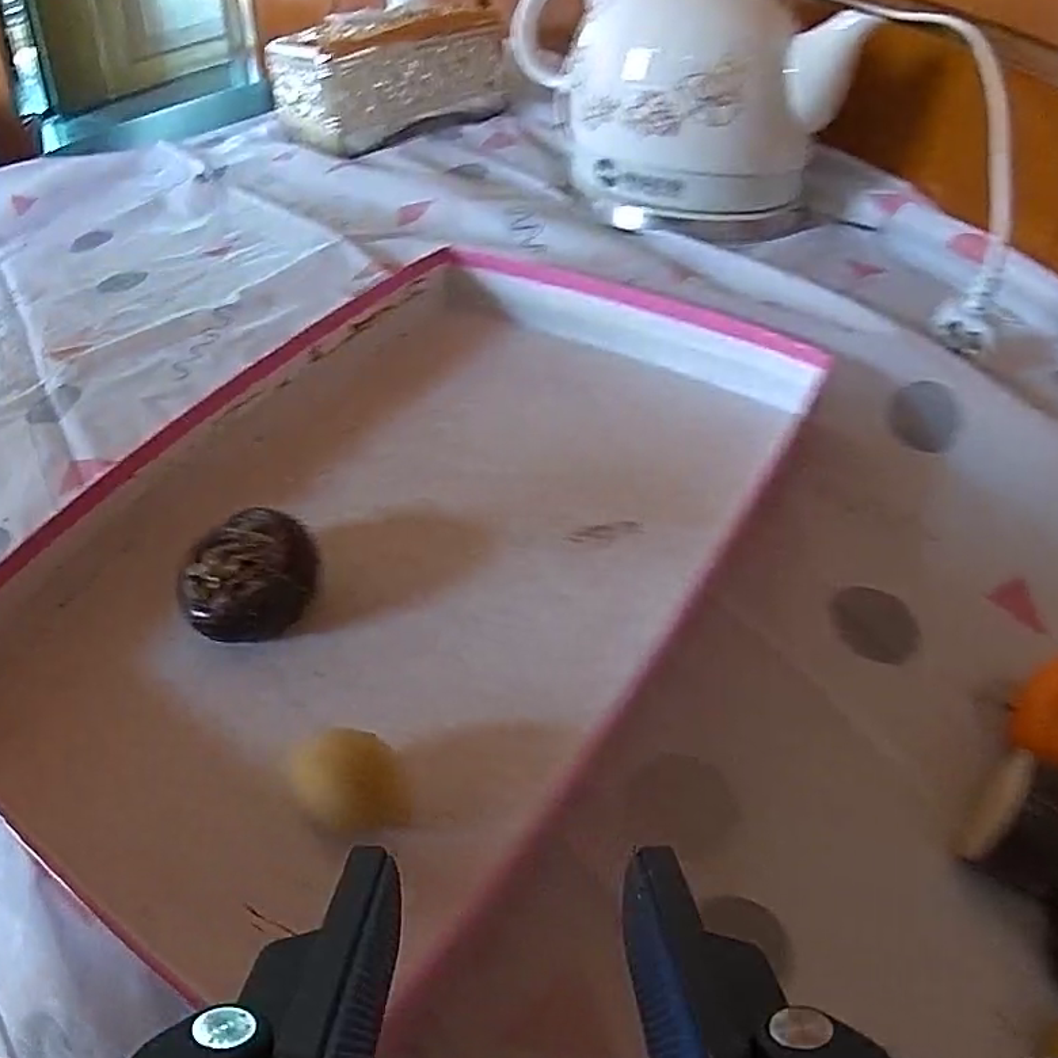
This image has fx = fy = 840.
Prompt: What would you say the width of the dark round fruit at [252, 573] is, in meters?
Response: 0.044 meters

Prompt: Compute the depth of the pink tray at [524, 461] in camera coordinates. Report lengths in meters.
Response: 0.296 meters

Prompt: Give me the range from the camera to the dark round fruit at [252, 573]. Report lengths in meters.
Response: 0.234 meters

